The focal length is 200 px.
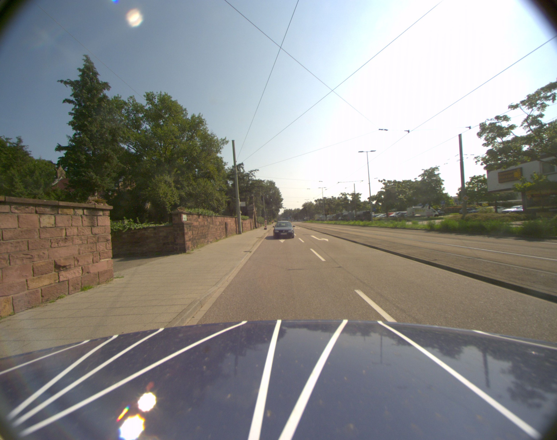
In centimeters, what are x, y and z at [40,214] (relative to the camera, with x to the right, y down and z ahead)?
(-455, -15, 372)

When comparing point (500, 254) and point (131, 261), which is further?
point (131, 261)

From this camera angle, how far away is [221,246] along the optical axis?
1227 cm

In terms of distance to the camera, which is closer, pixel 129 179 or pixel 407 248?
pixel 407 248

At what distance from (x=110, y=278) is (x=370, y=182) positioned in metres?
27.8

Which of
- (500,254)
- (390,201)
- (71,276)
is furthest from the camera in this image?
(390,201)

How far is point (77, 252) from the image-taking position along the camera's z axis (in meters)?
4.35

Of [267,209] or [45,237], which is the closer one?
[45,237]

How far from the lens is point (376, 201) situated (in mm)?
44993

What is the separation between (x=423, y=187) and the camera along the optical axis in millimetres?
37035

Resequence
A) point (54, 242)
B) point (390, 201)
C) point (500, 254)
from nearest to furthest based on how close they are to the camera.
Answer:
point (54, 242), point (500, 254), point (390, 201)

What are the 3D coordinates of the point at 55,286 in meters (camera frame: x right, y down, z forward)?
(-4.44, 1.28, 3.89)

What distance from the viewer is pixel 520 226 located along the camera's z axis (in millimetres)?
9193

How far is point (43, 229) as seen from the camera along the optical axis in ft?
12.4

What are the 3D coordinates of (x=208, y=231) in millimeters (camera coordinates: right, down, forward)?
(-4811, 601, 13325)

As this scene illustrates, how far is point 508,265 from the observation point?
5.65m

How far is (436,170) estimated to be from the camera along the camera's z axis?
36.7 meters

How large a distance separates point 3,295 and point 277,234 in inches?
520

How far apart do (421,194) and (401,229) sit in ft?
85.5

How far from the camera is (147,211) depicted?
3345 centimetres

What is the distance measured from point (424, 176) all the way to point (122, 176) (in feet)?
164

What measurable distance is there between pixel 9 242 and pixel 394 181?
46.7m

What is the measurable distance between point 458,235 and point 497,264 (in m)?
7.93
